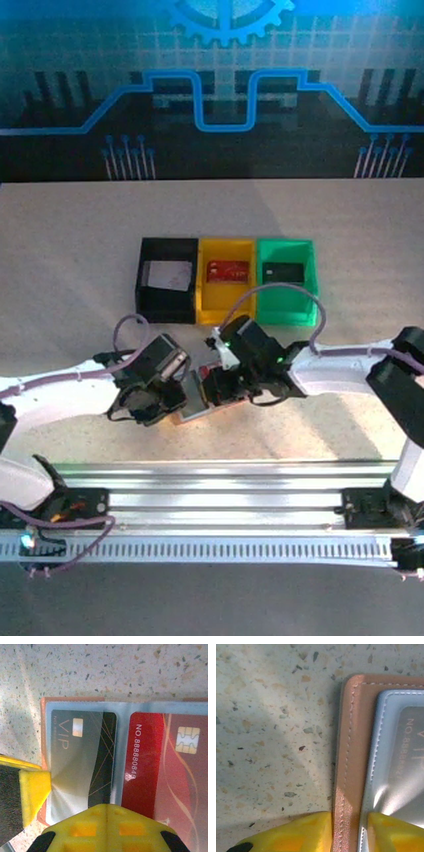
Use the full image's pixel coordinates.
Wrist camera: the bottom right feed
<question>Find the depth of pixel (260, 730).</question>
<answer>7.3 cm</answer>
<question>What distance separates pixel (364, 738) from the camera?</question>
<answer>7.3 cm</answer>
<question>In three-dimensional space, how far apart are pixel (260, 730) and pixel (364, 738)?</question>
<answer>3.6 cm</answer>
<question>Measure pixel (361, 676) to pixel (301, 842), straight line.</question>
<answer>5.9 cm</answer>
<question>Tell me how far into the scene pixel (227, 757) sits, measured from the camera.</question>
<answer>7.4 cm</answer>
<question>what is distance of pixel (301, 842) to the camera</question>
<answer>7.2 cm</answer>
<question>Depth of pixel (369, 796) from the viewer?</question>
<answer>8.2 cm</answer>
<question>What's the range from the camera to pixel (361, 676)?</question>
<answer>6.5 cm</answer>
